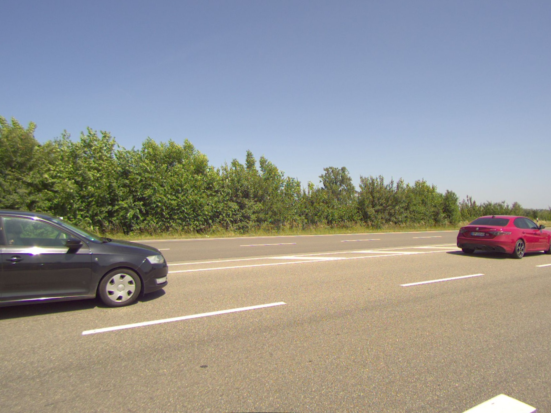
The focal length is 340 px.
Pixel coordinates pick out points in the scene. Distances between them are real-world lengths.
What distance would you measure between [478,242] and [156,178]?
16.5 m

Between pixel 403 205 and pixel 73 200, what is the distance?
1106 inches

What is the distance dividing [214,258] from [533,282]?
7707 millimetres

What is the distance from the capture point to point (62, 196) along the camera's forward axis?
17196 mm

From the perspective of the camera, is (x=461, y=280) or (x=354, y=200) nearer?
(x=461, y=280)

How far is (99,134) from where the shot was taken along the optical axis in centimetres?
1983

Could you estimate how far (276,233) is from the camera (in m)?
19.9

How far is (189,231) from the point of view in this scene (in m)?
19.6

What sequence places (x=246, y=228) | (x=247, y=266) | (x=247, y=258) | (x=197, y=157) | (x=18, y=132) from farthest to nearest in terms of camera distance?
1. (x=246, y=228)
2. (x=197, y=157)
3. (x=18, y=132)
4. (x=247, y=258)
5. (x=247, y=266)

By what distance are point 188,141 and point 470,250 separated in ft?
56.1

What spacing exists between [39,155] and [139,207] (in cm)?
565

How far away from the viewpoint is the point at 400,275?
7.92m

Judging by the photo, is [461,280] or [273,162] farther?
[273,162]

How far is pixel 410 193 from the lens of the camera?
107 ft

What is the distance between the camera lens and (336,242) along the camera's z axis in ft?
50.4

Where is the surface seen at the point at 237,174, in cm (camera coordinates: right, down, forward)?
(-269, -216, 2368)

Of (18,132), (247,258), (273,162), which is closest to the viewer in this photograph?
(247,258)

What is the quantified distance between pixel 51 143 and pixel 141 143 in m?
4.67

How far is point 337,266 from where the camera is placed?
909 cm

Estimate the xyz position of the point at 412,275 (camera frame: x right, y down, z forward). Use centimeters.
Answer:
(316, 154, 795)

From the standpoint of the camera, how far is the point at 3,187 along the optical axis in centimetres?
1606

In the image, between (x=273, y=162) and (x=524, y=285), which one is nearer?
(x=524, y=285)

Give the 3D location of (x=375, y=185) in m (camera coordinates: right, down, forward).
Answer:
(9.11, -1.83, 31.28)
